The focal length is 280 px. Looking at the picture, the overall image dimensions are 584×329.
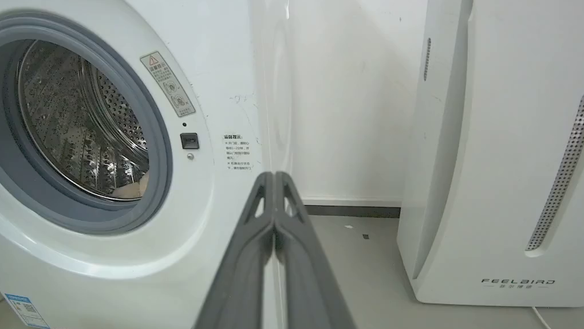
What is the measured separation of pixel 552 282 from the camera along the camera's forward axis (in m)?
0.60

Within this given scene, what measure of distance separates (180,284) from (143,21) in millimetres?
392

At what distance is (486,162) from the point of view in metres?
0.48

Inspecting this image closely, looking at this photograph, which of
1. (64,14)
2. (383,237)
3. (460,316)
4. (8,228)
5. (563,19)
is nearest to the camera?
(64,14)

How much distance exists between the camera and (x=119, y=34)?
12.11 inches

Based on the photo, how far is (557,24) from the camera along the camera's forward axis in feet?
1.28

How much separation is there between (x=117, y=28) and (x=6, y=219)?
44.1cm

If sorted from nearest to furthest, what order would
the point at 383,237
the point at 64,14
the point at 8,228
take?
1. the point at 64,14
2. the point at 8,228
3. the point at 383,237

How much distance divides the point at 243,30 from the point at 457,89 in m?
0.37

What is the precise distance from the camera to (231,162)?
0.35 meters

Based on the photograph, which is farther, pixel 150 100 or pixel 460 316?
pixel 460 316

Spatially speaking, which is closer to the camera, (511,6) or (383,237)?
(511,6)

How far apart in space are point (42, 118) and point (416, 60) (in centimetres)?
87.7

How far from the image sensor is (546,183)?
48.9cm

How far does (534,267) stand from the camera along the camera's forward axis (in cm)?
57.9

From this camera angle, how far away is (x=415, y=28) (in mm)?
745

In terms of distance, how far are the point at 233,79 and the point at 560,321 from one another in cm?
83.8

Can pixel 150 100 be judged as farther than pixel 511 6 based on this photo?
No

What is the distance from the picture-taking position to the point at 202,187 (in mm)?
390

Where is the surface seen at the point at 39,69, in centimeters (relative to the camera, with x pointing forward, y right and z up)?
(45.0, -44.4, 16.9)

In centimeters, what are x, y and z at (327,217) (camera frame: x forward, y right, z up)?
(99.9, 12.3, -18.5)

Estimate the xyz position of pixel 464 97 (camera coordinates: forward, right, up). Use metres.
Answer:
(0.478, 0.281, 0.110)

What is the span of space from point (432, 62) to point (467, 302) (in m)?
0.53
